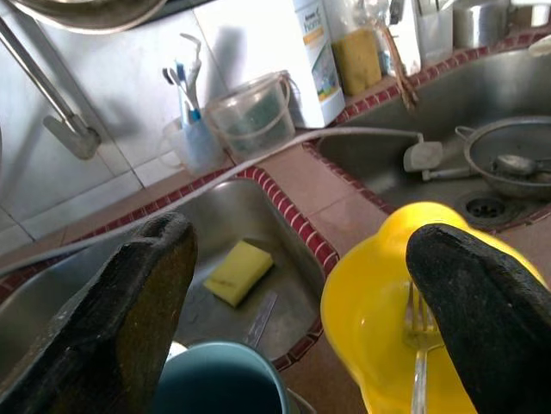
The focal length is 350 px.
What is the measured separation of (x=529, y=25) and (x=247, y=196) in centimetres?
54.7

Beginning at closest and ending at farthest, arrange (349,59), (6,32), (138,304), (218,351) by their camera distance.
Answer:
(138,304) < (218,351) < (6,32) < (349,59)

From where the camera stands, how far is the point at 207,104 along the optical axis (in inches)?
19.04

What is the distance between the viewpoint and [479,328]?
7.2 centimetres

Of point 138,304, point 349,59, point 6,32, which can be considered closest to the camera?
point 138,304

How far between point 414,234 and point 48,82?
19.89 inches

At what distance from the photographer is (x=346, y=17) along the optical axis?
51.8 centimetres

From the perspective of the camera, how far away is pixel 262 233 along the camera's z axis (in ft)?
1.81

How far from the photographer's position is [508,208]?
1.601ft

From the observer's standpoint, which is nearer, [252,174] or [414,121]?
[252,174]

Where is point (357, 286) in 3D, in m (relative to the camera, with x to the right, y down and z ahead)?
(0.048, 0.051, 0.214)

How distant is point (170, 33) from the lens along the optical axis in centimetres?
48.7

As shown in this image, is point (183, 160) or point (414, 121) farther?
point (414, 121)

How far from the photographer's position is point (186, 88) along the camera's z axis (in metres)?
0.45

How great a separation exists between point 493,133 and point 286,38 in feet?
1.20

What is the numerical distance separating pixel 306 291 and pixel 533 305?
42.7 centimetres

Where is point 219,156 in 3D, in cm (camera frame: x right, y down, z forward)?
(-8.9, -7.1, 51.7)

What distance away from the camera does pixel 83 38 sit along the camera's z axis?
45.4 cm

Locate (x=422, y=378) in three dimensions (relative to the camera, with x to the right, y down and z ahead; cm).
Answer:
(6.7, 8.1, 16.0)

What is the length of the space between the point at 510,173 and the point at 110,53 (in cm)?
60.2

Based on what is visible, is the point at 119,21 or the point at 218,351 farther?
the point at 119,21

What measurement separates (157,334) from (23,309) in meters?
0.51

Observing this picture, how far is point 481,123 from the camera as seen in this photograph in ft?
2.02
